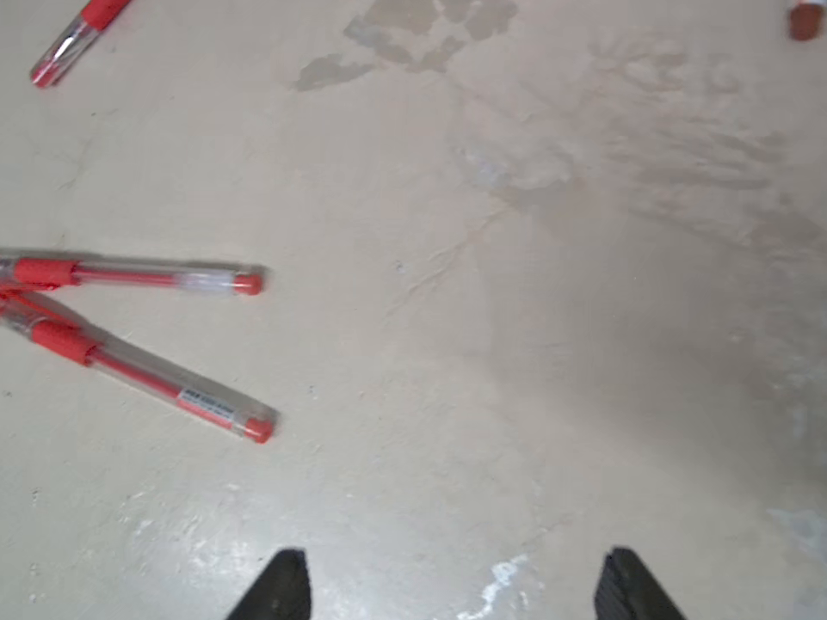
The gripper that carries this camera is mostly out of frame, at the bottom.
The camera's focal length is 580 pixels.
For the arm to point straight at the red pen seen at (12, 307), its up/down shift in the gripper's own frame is 4.2 cm down.
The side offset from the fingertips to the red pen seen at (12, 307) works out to 19.4 cm to the left.
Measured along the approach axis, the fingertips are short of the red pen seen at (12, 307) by 15.4 cm.
